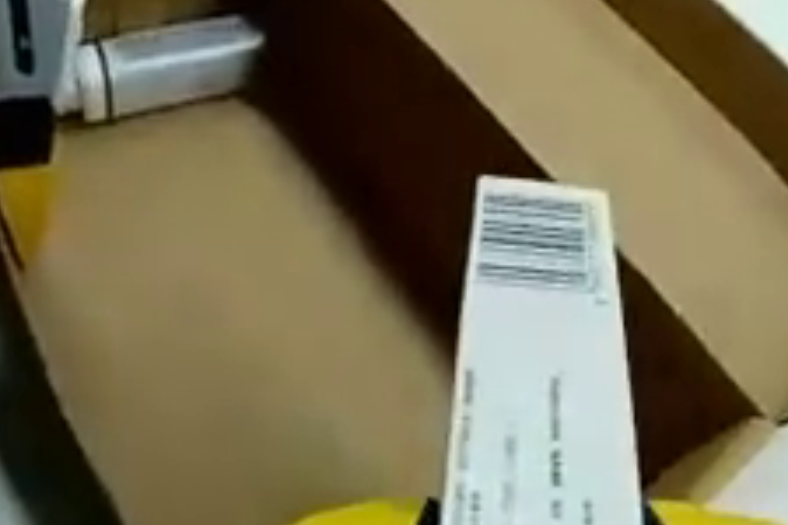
Considering only width, is the barcode label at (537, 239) narrow enough to pass between fingers opened to 40 mm? Return JSON.

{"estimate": true}

How does the brown cardboard shoe box at (239, 285) compare with the barcode label in distance from the camera? Answer closer or farther. Return JSON.

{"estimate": "farther"}

Which direction, right or left, gets the brown cardboard shoe box at (239, 285) over to the barcode label? Return JSON.

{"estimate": "right"}

